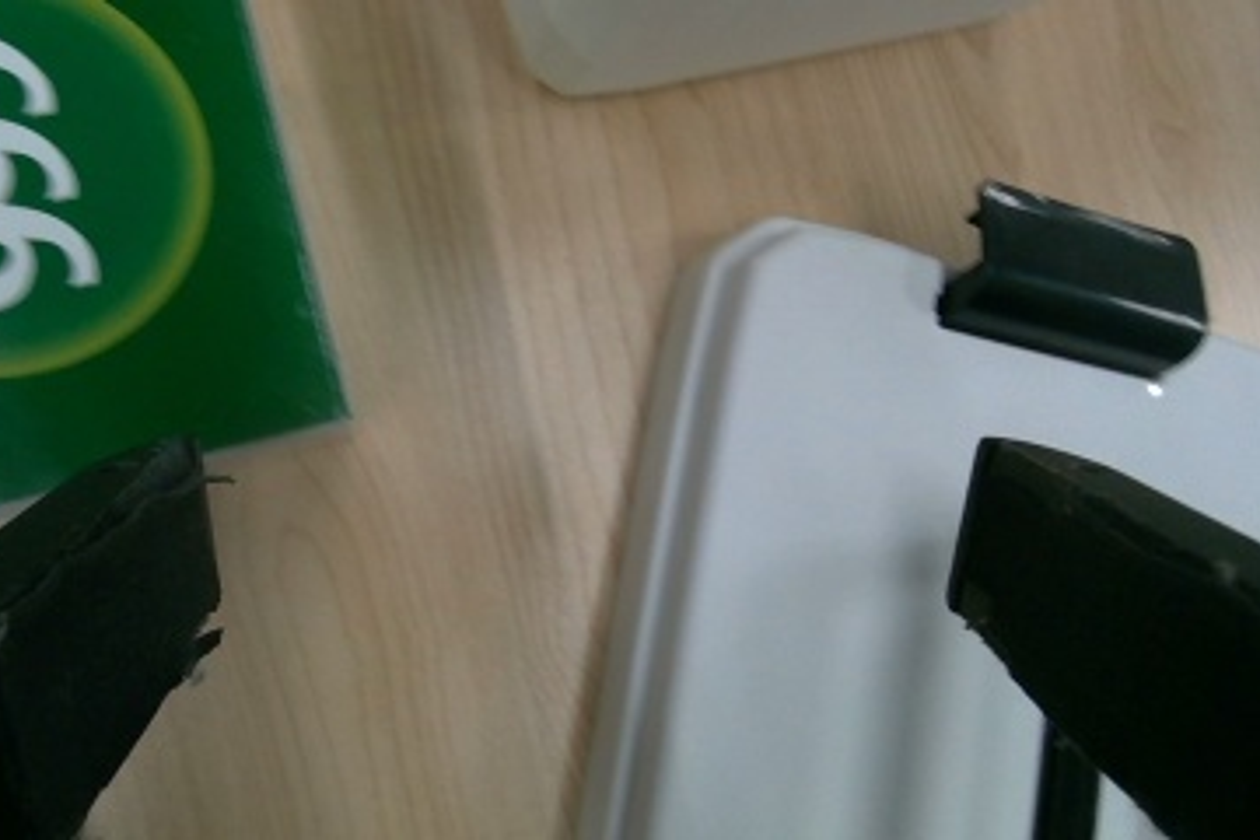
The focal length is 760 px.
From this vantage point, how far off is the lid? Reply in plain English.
Depth: 17.3 cm.
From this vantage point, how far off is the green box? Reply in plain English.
Depth: 9.7 cm.
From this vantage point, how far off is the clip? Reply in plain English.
Depth: 17.8 cm.
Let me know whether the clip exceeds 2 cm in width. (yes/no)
Yes.
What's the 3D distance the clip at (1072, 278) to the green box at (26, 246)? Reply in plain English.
approx 21.0 cm
